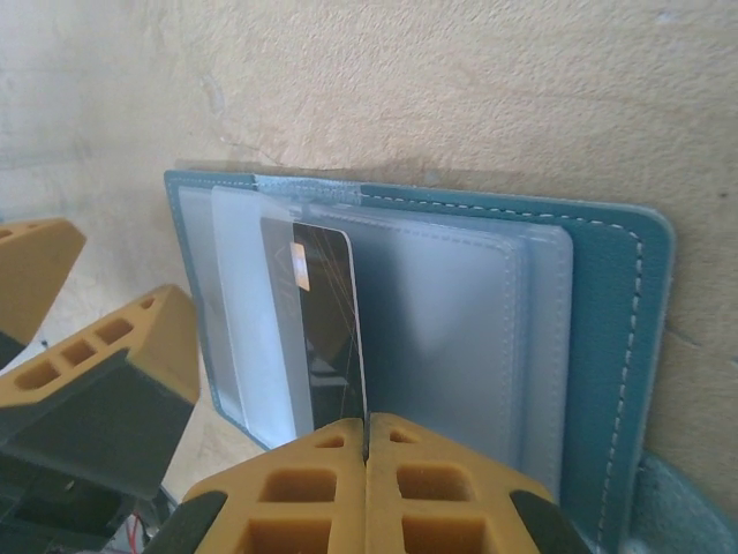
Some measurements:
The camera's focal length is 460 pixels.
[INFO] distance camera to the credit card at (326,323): 115 millimeters
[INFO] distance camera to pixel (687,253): 63 millimeters
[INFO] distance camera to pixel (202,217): 157 millimeters
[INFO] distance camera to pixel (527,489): 64 millimeters
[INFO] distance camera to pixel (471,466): 71 millimeters
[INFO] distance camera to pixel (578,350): 76 millimeters
